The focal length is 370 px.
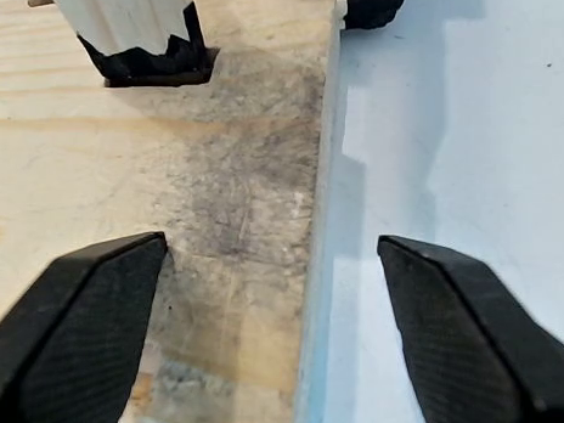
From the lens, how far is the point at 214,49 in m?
0.123

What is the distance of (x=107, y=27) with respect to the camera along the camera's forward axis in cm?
10.8

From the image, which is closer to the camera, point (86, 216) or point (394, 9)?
point (86, 216)

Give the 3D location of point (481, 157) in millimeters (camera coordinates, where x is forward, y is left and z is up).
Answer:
(132, -70, 19)

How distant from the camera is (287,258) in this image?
0.297ft

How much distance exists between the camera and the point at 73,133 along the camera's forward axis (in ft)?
0.385

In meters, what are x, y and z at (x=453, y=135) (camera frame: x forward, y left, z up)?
(0.137, -0.062, 0.028)

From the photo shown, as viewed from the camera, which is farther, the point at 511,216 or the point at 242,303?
the point at 511,216

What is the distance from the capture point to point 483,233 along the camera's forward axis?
121 millimetres

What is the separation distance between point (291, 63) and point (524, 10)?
0.366ft

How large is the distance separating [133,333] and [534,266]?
11.5cm

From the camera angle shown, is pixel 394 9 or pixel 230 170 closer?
pixel 230 170

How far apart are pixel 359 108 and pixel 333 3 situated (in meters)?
0.039

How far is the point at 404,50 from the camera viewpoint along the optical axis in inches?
6.18

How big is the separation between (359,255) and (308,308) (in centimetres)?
4.1

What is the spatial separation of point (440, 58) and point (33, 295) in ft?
0.524

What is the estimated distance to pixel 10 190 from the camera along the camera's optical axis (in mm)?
112

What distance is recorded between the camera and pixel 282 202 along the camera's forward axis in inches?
3.80

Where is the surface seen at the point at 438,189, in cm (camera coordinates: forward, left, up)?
(12.9, -5.4, 0.8)

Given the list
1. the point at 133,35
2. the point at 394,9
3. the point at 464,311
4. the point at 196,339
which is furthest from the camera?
the point at 394,9

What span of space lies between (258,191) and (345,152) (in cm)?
5.5

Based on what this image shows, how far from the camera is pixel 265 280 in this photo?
0.089m

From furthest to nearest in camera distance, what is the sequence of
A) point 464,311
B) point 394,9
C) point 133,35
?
1. point 394,9
2. point 133,35
3. point 464,311
